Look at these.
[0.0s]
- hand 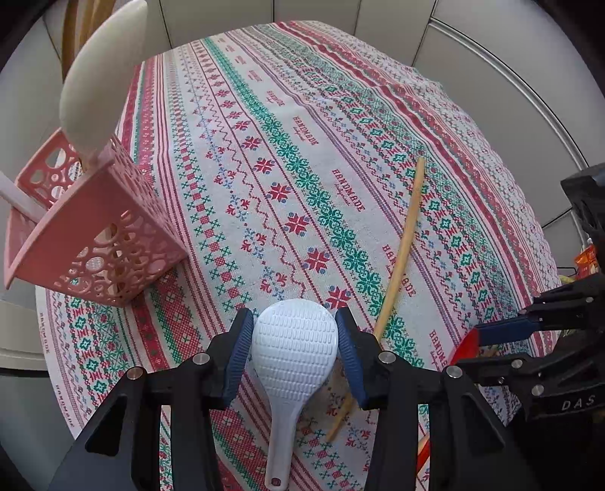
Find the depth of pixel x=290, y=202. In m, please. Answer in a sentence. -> From where the picture was taken, pixel x=290, y=202 is about 0.163m away.
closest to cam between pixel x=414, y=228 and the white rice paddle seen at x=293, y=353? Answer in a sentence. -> Comparing pixel x=414, y=228 with the white rice paddle seen at x=293, y=353, the nearer to the camera is the white rice paddle seen at x=293, y=353.
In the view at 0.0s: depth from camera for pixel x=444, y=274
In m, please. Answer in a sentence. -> Measured from the camera, pixel x=444, y=274 is 0.153m away.
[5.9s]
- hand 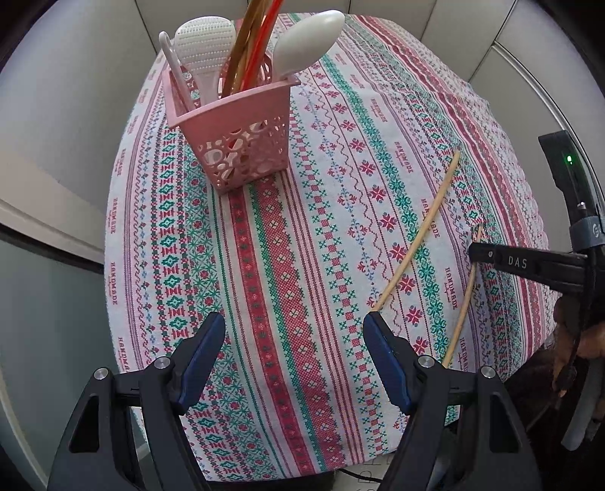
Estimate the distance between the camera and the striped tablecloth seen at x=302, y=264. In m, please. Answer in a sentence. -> From the viewpoint of this photo, the striped tablecloth seen at x=302, y=264 is 0.183m away.
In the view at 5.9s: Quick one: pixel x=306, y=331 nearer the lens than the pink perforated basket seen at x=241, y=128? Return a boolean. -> False
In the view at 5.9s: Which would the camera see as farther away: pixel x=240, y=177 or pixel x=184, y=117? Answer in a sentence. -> Given pixel x=240, y=177 and pixel x=184, y=117, the farther one from the lens is pixel x=240, y=177.
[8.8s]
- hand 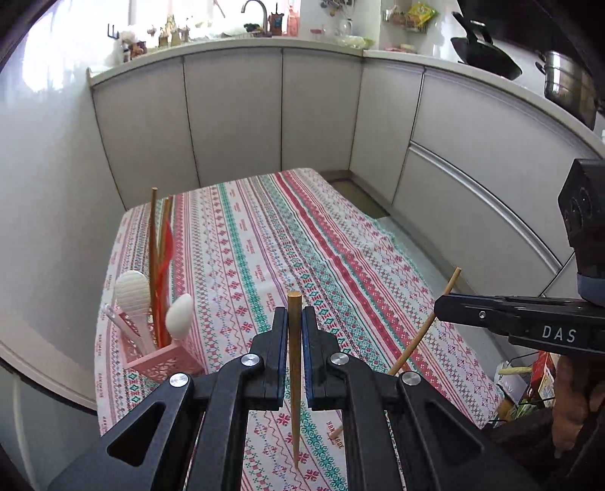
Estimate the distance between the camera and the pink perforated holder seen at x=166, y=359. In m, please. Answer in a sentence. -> The distance between the lens and the pink perforated holder seen at x=166, y=359 is 0.211m.
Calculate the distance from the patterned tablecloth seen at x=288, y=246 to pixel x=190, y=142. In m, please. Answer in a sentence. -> Pixel x=190, y=142 lies at a distance from the patterned tablecloth seen at x=288, y=246 of about 0.737m.
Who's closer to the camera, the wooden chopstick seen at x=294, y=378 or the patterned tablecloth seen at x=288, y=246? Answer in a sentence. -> For the wooden chopstick seen at x=294, y=378 versus the patterned tablecloth seen at x=288, y=246, closer to the camera is the wooden chopstick.
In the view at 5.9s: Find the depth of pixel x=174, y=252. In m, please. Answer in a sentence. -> The depth of pixel x=174, y=252 is 0.182m.
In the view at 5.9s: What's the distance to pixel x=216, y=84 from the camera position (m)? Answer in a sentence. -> From the look of it, pixel x=216, y=84 is 0.128m from the camera.
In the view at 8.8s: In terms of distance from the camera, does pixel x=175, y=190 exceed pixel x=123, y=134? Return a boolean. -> True
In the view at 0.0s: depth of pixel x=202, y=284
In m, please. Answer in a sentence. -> Pixel x=202, y=284 sits 0.140m from the camera.
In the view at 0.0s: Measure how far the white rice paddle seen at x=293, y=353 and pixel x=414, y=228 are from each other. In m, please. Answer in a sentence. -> The direct distance between the white rice paddle seen at x=293, y=353 and pixel x=414, y=228 works out to 0.129m.
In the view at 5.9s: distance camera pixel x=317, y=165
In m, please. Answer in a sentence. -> The camera's distance to pixel x=317, y=165 comes out to 0.204m.
